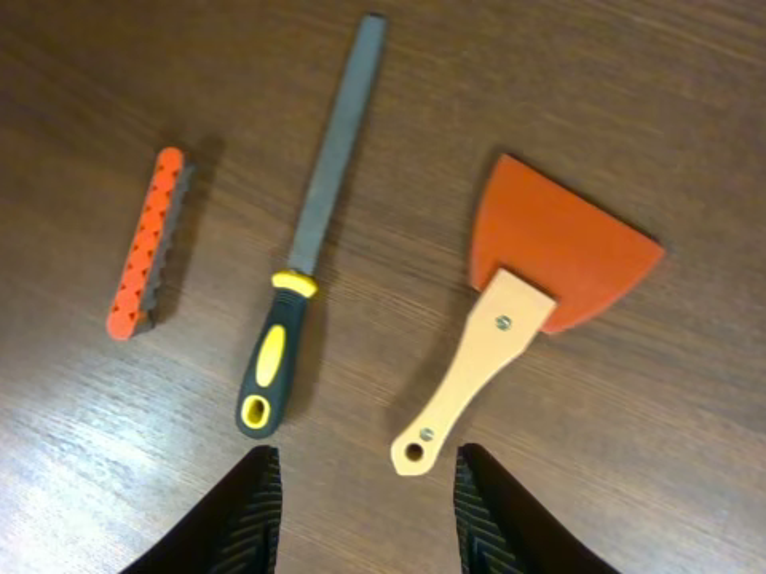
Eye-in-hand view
Told to pick the object farther right in the photo, which should the robot choose: the orange blade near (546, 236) or the orange strip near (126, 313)?

the orange blade

Stitching this image onto the right end of a panorama, would the pale wooden handle sit nearer the stitch line than the far edge?

no

If the pale wooden handle were nudged slightly to the left in the image, would the gap between it and the orange strip in the photo shrink?

yes

